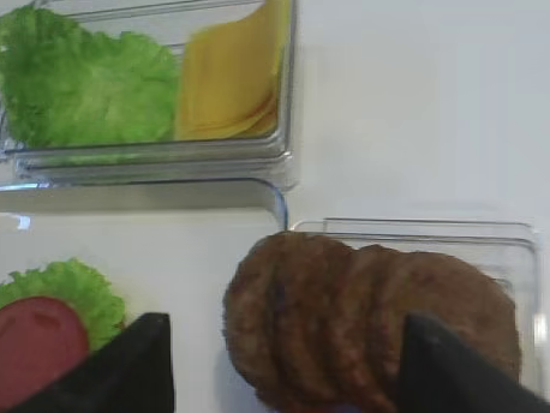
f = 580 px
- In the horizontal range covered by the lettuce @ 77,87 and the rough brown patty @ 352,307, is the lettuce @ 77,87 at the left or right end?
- left
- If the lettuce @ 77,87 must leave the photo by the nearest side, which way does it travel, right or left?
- left
